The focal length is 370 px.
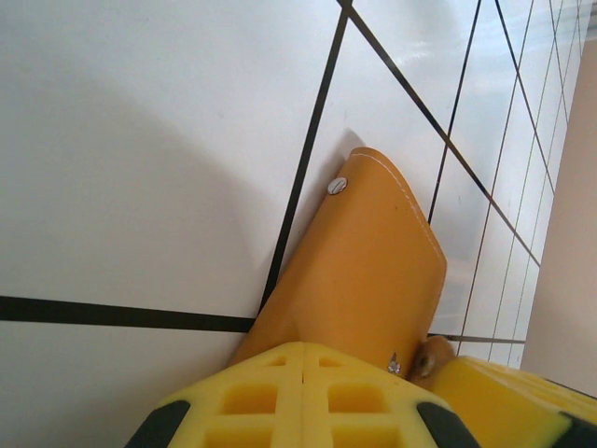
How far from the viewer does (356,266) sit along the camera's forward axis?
11.2 cm

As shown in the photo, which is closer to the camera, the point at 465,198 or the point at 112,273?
the point at 112,273

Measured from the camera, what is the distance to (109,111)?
2.63 inches

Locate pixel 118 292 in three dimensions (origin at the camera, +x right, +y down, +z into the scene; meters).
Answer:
(-0.035, 0.013, 0.072)

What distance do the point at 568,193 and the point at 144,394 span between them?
24.50 inches

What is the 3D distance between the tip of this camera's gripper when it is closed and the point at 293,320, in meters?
0.010

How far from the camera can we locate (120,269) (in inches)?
2.84

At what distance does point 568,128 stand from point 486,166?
429mm

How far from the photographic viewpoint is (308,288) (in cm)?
9.8

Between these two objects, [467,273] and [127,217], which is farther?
[467,273]

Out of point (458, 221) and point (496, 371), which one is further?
point (458, 221)

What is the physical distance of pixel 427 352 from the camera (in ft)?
0.454

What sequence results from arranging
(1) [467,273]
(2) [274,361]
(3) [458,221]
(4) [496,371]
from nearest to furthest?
(2) [274,361], (4) [496,371], (3) [458,221], (1) [467,273]

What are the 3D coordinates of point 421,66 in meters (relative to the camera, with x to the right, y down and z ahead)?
(0.053, -0.067, 0.155)

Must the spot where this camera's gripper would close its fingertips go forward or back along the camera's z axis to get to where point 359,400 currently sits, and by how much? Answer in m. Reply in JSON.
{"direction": "back", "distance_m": 0.021}

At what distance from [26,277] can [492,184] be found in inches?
10.82

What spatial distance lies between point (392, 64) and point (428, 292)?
3.52 inches

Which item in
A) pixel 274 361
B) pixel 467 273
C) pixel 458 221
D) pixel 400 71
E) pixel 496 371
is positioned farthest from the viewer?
pixel 467 273

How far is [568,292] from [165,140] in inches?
23.22

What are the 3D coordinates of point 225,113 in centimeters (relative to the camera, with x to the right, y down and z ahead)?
(-1.7, -2.6, 8.5)

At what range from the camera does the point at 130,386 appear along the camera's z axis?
0.251 feet

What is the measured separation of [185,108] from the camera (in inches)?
3.06

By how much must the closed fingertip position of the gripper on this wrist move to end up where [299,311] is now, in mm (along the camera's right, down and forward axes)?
(-1, -12, 3)

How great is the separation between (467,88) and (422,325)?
13.4cm

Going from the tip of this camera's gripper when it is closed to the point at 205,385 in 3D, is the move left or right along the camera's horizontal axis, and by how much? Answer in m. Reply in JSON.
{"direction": "left", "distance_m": 0.019}

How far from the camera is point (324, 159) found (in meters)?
0.115

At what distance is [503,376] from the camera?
0.117m
